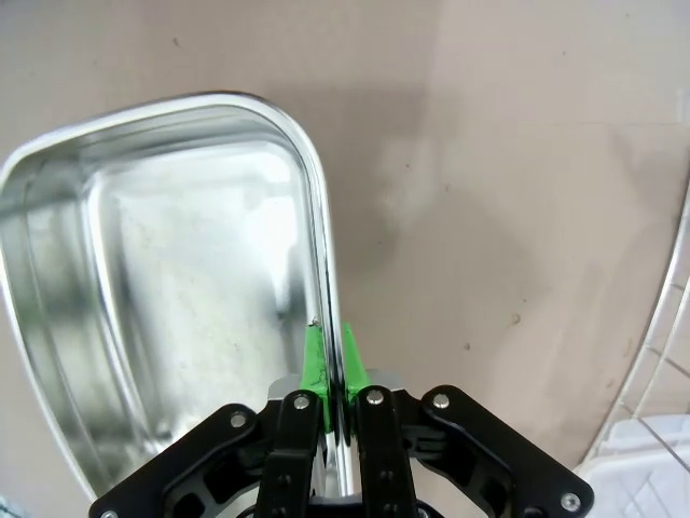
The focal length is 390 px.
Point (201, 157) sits 15.2 cm from the camera.
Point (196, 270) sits 16.3 cm from the camera.
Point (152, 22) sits 14.6 cm from the camera.
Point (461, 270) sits 15.6 cm from the camera.
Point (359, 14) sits 13.7 cm from the camera.
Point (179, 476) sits 7.6 cm from the camera.
